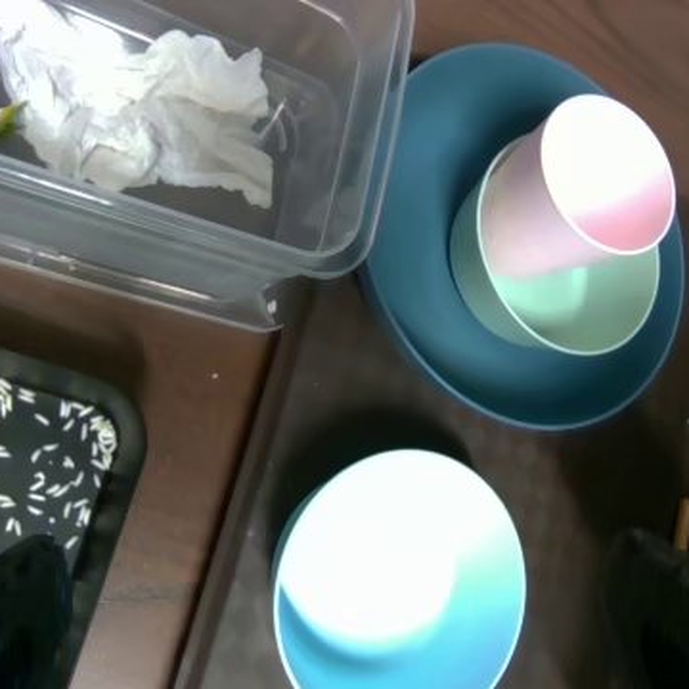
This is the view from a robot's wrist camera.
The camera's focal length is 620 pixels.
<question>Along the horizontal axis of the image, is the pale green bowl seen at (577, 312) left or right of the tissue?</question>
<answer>right</answer>
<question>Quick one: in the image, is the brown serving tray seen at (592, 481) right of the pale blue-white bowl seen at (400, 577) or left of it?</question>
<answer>right</answer>
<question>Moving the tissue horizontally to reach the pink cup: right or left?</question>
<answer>right</answer>
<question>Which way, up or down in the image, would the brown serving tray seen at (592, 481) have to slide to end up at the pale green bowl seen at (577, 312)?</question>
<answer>up</answer>
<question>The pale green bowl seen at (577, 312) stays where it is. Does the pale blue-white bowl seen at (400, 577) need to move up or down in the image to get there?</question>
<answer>up</answer>
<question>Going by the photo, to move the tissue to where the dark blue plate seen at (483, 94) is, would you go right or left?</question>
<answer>right</answer>
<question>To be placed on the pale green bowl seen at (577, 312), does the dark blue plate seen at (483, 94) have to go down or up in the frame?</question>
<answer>down</answer>
